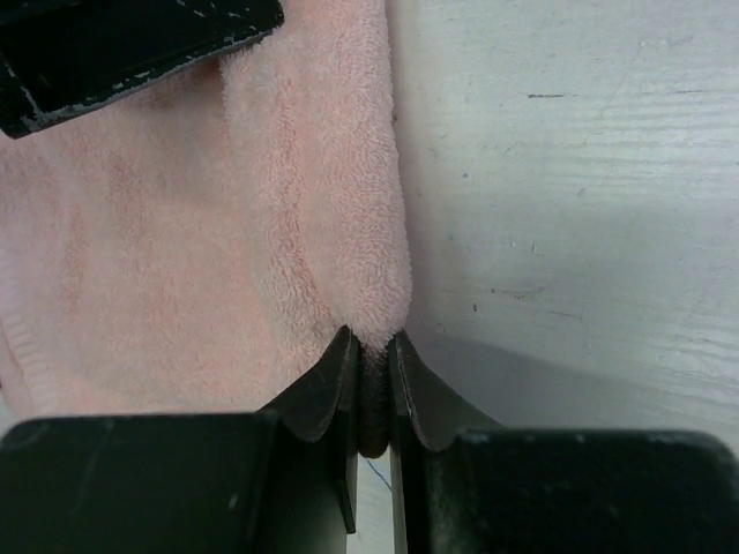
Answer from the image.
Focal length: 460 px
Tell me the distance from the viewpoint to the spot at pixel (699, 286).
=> Approx. 0.119 m.
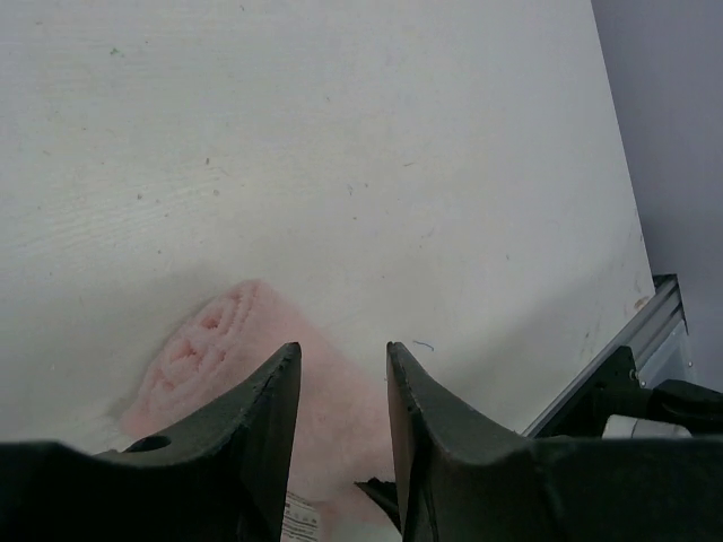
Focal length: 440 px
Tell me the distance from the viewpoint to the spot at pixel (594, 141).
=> Approx. 0.541 m.
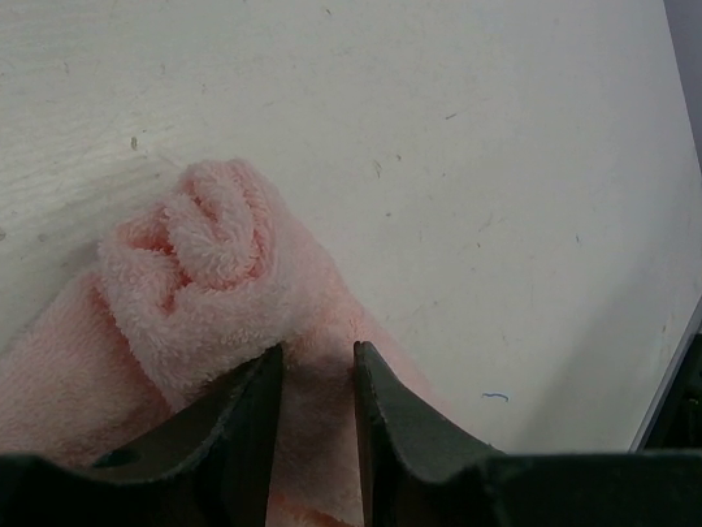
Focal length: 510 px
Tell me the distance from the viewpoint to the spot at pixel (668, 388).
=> Approx. 0.422 m.
